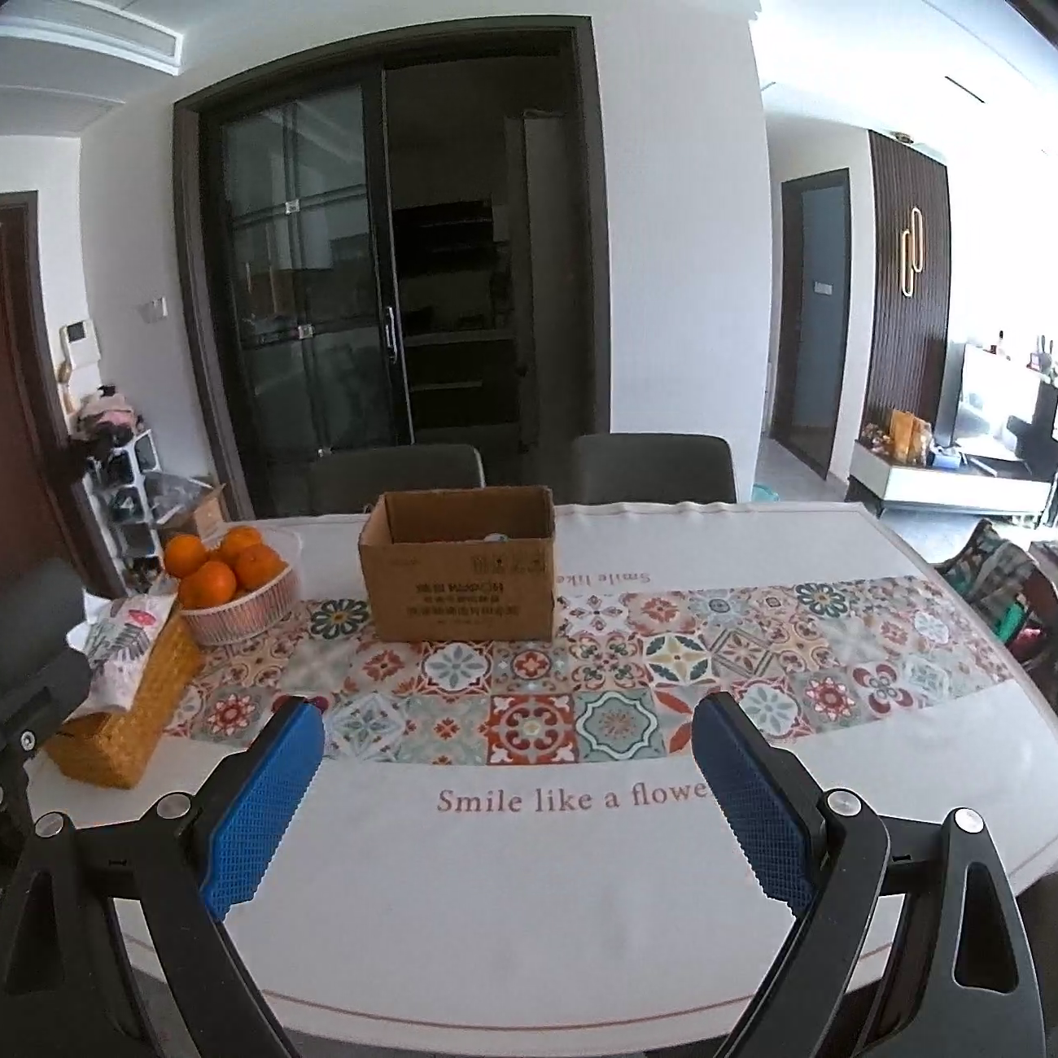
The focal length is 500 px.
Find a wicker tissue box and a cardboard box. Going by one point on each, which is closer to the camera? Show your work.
Wicker tissue box: at (102, 747), depth ≈ 38.7 cm
Cardboard box: at (437, 582), depth ≈ 59.5 cm
Comparison: 38.7 < 59.5
Closer to the camera: wicker tissue box
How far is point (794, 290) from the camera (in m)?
3.034
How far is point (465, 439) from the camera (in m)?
3.400
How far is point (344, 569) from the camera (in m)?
0.818
